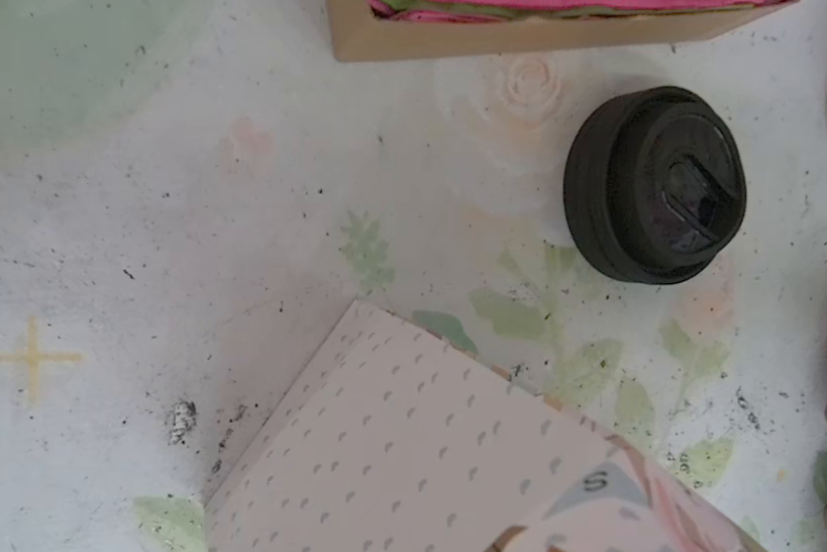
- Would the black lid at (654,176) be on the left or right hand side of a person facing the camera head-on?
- left
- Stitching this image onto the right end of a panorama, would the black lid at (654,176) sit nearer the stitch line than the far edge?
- no
